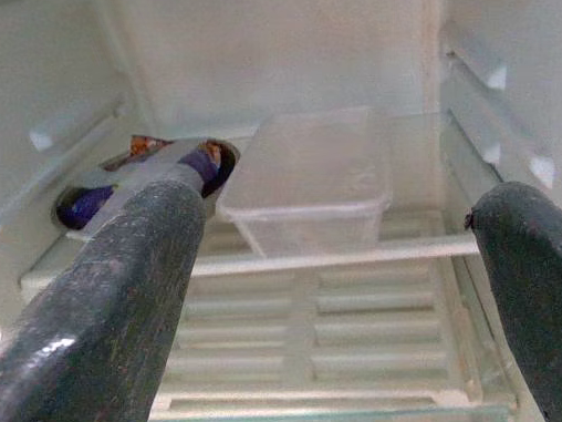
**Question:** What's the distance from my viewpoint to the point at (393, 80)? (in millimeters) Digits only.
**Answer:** 463

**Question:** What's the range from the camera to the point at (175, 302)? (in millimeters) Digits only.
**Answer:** 88

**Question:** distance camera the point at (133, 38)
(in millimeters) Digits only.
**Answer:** 490

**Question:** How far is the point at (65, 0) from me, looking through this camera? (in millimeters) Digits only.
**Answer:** 418

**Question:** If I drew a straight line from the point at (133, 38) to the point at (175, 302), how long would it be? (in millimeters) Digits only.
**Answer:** 475

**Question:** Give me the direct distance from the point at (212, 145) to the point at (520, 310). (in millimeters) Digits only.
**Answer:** 357

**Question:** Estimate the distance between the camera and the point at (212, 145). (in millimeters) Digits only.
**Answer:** 413

